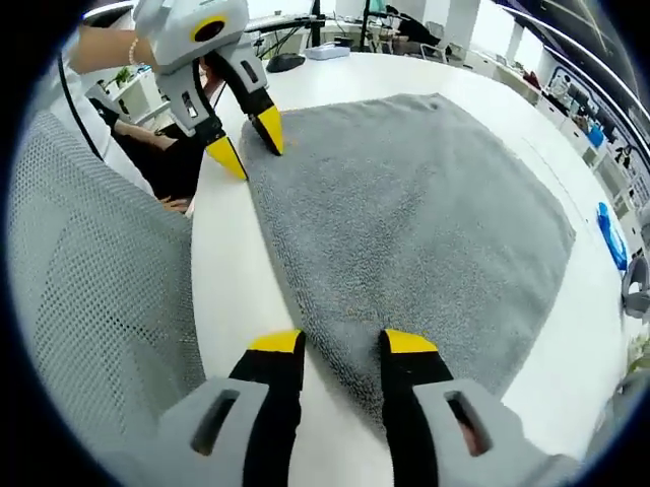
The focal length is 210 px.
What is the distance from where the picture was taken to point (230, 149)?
15.9cm

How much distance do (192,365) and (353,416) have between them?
0.114 meters

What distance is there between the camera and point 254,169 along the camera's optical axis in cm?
18.7

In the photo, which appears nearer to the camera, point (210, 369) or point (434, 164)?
point (210, 369)

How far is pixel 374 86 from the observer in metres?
0.304

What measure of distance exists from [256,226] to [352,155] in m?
0.113

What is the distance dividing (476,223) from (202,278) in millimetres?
233

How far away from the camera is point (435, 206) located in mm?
172

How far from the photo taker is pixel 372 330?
123 mm

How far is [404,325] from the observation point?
125 millimetres

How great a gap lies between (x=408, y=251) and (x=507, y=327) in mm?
108

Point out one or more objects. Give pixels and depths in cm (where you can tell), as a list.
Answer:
- grey mesh chair (91, 284)
- towel (416, 213): 16.7 cm

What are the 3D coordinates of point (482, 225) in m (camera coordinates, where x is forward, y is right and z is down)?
(0.165, 0.135, -0.011)

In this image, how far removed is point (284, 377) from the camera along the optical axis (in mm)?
66

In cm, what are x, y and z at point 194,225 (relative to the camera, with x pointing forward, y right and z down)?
(15.8, -12.4, -1.0)

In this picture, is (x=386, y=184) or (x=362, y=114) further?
(x=362, y=114)

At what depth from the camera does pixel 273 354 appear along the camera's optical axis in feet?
0.265

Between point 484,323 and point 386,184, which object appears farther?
point 386,184
